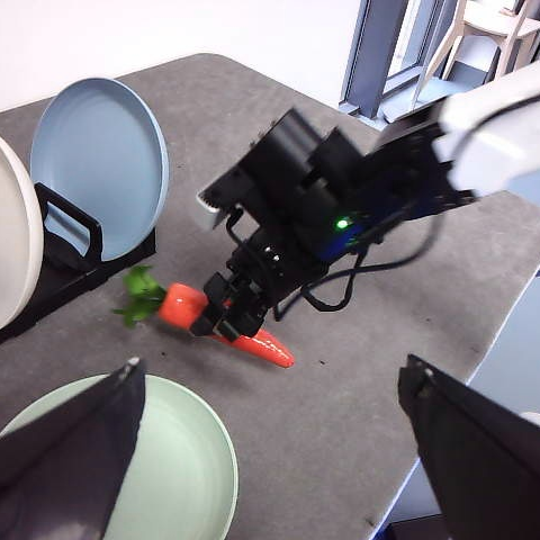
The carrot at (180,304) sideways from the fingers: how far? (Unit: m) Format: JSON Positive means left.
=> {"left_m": 0.096}
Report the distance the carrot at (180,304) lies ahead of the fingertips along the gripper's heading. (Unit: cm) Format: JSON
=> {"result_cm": 35.8}
